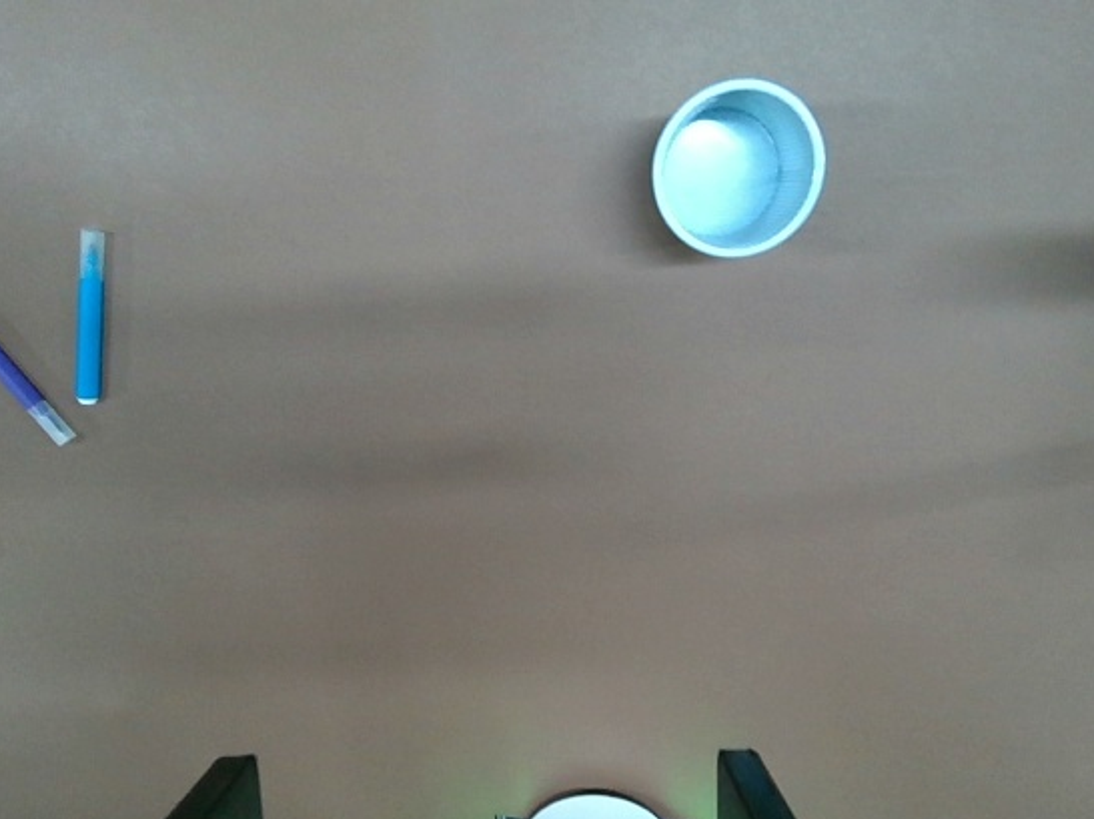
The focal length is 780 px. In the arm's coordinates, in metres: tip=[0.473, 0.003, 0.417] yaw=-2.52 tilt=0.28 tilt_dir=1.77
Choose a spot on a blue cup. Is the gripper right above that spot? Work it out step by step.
Blue cup: pixel (740, 169)
Going straight down, the gripper lands at: (590, 351)
Error right in the picture: about 0.095 m
Error up in the picture: about 0.121 m
Picture right, in the arm's axes = (cos(yaw), sin(yaw)) = (cos(-2.52), sin(-2.52)) = (-0.813, -0.582)
Picture up, in the arm's axes = (-sin(yaw), cos(yaw)) = (0.582, -0.813)
Move = error right * picture right + error up * picture up = 0.095 * (-0.813, -0.582) + 0.121 * (0.582, -0.813) = (-0.007, -0.154) m
Target = tip + move = (0.473, 0.003) + (-0.007, -0.154) = (0.466, -0.151) m
Distance to move = sqrt((-0.007)^2 + (-0.154)^2) = 0.154 m
Lined up (within 0.02 m)? 0.154 >= 0.02, so no
